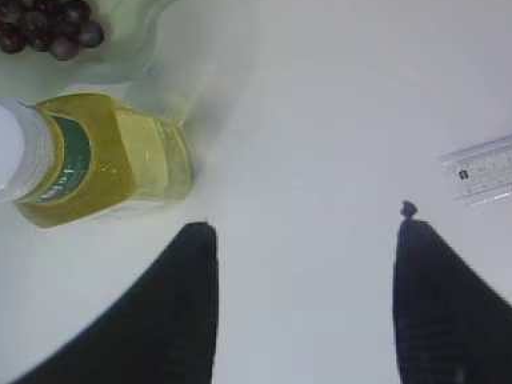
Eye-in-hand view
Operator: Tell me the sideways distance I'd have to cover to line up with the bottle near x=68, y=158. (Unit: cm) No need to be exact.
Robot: 10 centimetres left
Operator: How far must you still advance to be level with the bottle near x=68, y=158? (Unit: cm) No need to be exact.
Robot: about 15 centimetres
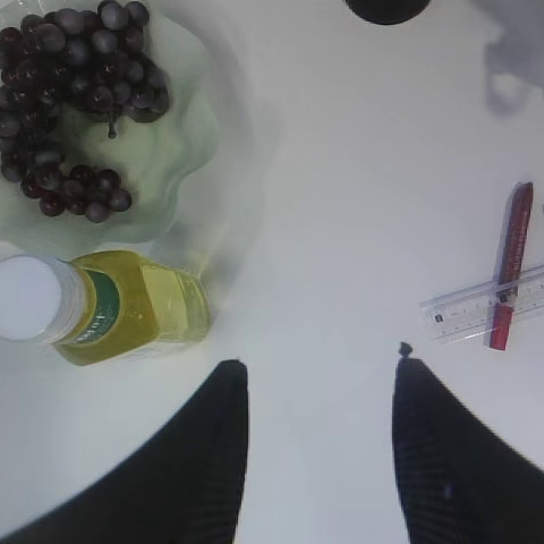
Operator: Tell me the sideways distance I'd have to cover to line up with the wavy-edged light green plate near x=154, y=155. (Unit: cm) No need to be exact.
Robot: 14 centimetres left
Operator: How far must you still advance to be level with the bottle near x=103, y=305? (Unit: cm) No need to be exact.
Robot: about 15 centimetres
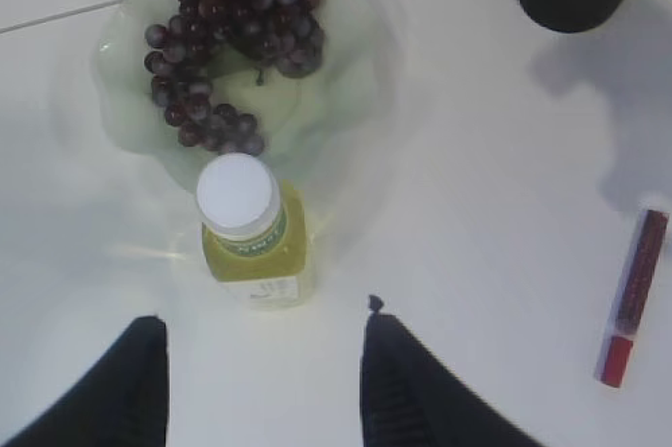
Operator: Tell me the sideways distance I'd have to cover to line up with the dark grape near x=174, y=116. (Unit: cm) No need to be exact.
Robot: 7 centimetres left
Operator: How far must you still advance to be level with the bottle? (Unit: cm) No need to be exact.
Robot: about 19 centimetres
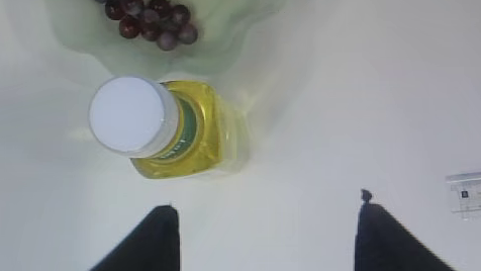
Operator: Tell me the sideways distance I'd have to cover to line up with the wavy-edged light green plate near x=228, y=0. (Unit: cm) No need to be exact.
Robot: 3 centimetres left
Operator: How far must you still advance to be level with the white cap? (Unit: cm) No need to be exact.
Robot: about 12 centimetres
